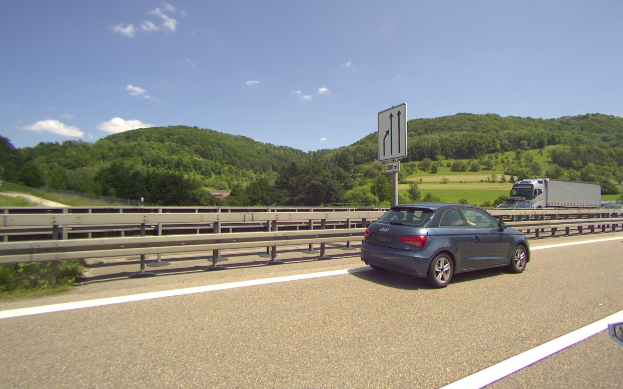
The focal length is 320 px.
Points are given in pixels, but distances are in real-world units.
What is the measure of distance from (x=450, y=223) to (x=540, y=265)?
10.1ft

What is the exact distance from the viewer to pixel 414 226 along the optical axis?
521cm

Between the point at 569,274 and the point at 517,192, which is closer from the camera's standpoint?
the point at 569,274

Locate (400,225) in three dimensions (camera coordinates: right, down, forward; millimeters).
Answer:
(1406, 442, 5158)

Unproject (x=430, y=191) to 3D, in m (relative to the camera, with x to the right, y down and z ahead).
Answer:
(27.56, -1.20, 75.47)

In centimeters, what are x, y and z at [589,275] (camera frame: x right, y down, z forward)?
(545, 149, 632)

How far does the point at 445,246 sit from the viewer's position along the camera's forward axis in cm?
553

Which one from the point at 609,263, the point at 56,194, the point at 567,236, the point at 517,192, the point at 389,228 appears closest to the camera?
the point at 389,228

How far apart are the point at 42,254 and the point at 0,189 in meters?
9.23

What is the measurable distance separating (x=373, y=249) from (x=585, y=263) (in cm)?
580

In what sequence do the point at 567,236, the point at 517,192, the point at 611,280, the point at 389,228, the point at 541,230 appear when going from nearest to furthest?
the point at 389,228, the point at 611,280, the point at 567,236, the point at 541,230, the point at 517,192

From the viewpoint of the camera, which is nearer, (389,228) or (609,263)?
(389,228)

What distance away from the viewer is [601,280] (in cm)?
595

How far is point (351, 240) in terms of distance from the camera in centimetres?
563

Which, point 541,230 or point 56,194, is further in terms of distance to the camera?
point 56,194

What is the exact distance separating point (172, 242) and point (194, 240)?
0.41 meters

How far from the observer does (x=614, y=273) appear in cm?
650

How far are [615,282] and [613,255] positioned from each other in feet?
12.3

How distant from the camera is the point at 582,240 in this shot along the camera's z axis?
11.7 meters

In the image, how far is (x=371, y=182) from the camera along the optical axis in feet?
257

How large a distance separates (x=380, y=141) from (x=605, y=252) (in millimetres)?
7030

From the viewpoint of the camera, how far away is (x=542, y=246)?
9999mm

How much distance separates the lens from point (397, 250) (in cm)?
502
